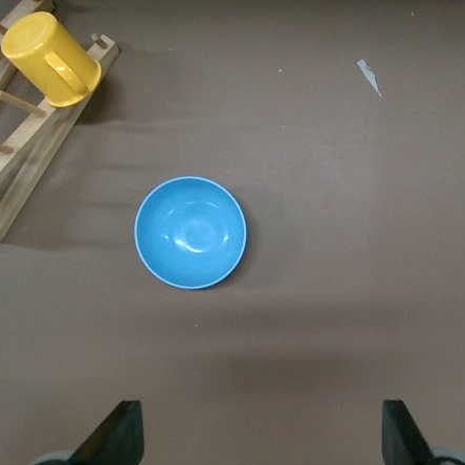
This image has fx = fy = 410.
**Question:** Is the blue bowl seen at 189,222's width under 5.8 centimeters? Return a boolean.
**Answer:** false

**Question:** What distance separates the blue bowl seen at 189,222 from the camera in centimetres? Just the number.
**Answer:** 52.5

